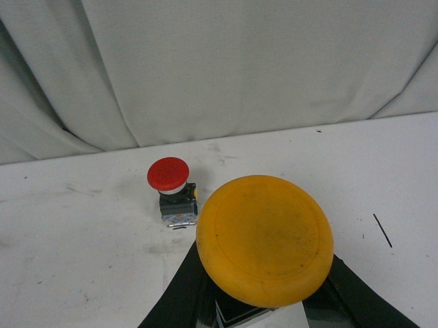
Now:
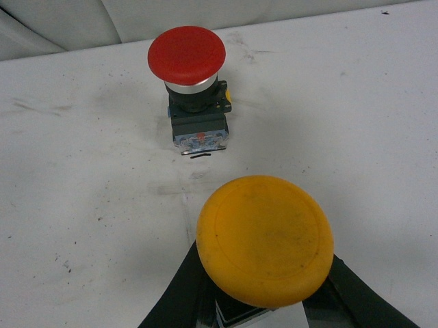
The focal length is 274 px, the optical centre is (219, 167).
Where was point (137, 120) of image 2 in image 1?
[142, 202]
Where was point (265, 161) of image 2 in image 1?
hidden
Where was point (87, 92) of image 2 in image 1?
[113, 181]
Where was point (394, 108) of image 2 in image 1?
hidden
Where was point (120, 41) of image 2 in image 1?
[139, 146]
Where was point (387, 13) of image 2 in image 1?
[320, 131]
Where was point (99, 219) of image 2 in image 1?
[110, 266]
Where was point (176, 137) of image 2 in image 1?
[163, 216]
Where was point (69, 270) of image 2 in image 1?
[87, 299]
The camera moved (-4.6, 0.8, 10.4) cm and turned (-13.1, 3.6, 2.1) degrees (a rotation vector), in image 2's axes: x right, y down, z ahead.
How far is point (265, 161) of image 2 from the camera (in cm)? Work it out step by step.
Same point in image 1: hidden, so can't triangulate
Depth ≈ 18.6 cm
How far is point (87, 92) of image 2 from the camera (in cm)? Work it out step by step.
Same point in image 1: (113, 181)
Lens distortion: small
Without the rotation = (113, 181) rotated by (13.1, -3.6, -2.1) degrees = (91, 122)
Disparity in y = 122 - 92 = 30 px
Pixels from centre = 122 - 167 = -45 px
Depth = (focal length · move down - pixels from centre · move ahead) / disparity = (274 · 0.8 - (-45) · 10.4) / 30 = (219.2 - (-468)) / 30 = 687.2 / 30 = 22.9 cm
